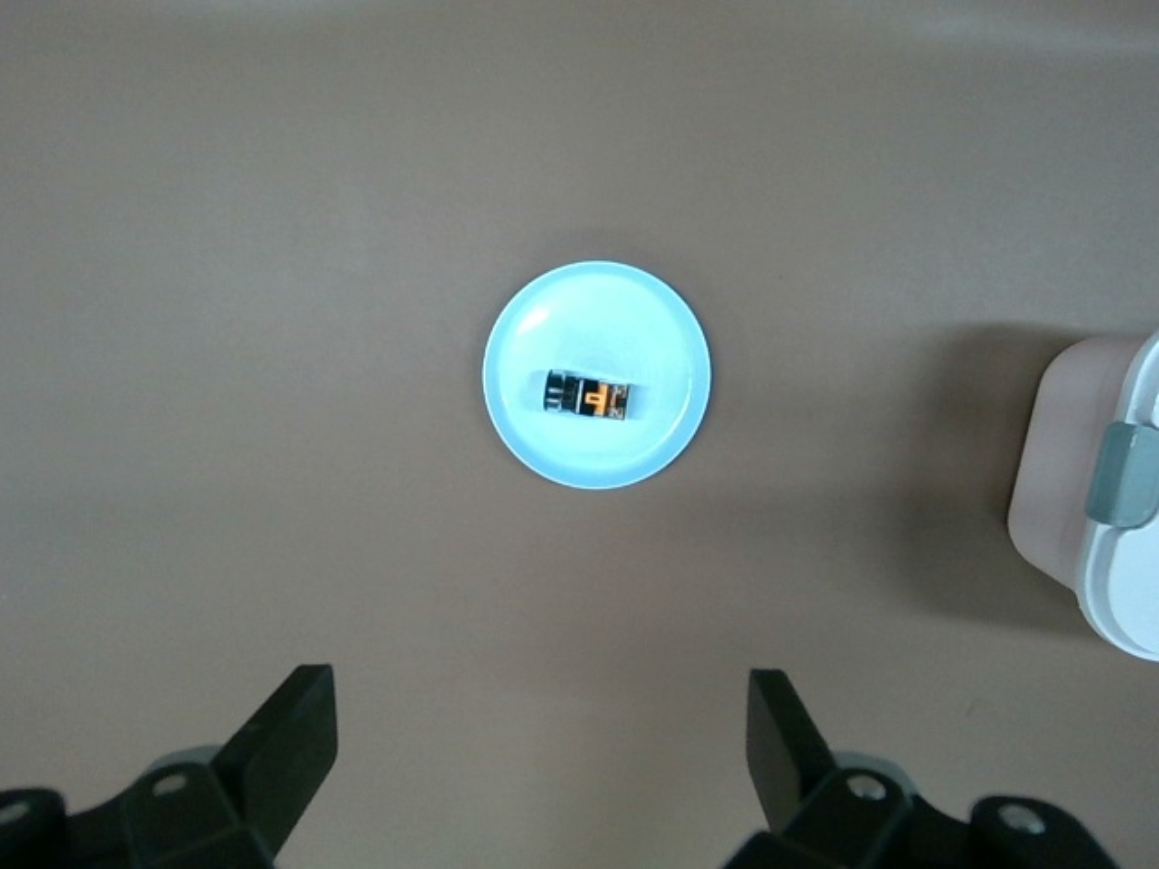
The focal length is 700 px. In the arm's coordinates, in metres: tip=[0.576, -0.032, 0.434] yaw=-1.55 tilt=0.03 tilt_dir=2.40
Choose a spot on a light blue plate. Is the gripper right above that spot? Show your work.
Light blue plate: pixel (605, 321)
Spot straight below the gripper: (585, 458)
Error right in the image: about 0.019 m
Error up in the image: about 0.115 m
Image right, in the arm's axes = (cos(yaw), sin(yaw)) = (cos(-1.55), sin(-1.55)) = (0.021, -1.000)
Image up, in the arm's axes = (-sin(yaw), cos(yaw)) = (1.000, 0.021)
Move = error right * image right + error up * image up = 0.019 * (0.021, -1.000) + 0.115 * (1.000, 0.021) = (0.115, -0.017) m
Target = tip + move = (0.576, -0.032) + (0.115, -0.017) = (0.691, -0.049) m
Distance to move = sqrt(0.115^2 + (-0.017)^2) = 0.116 m
Lined up (within 0.02 m)? 0.116 >= 0.02, so no
